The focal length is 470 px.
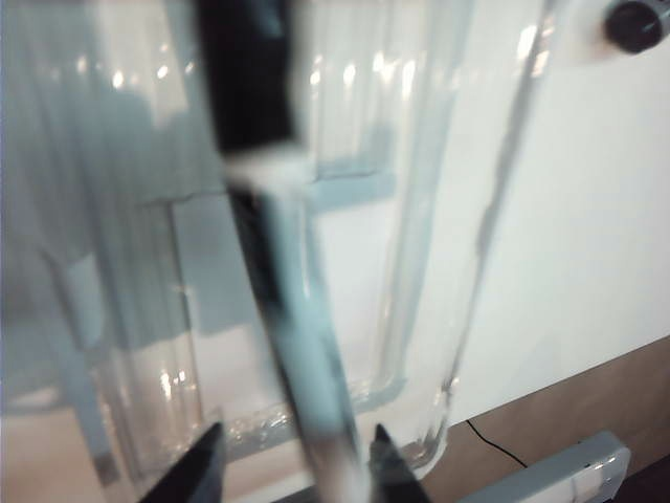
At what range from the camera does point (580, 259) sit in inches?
7.87

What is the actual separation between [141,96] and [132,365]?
7.2cm

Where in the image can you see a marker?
[298, 336]

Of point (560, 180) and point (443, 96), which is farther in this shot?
point (560, 180)

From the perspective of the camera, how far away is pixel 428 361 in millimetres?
191

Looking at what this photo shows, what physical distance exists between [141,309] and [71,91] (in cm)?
5.4

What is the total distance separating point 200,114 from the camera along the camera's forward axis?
0.101m

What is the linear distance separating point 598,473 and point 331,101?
1.347ft

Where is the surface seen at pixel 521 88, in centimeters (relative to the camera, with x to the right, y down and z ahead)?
(5.1, -4.8, 13.8)

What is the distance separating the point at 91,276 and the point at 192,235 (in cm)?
2.4

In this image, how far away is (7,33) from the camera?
0.264 ft

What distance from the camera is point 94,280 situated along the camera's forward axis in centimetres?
11.1

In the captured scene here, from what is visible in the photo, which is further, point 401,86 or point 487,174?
point 487,174

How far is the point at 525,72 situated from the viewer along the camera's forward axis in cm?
13.6

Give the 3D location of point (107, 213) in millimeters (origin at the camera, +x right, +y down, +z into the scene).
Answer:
(-52, -9, 104)

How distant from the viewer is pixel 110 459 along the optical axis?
144mm

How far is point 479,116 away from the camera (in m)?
0.137

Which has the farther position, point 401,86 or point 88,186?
point 401,86
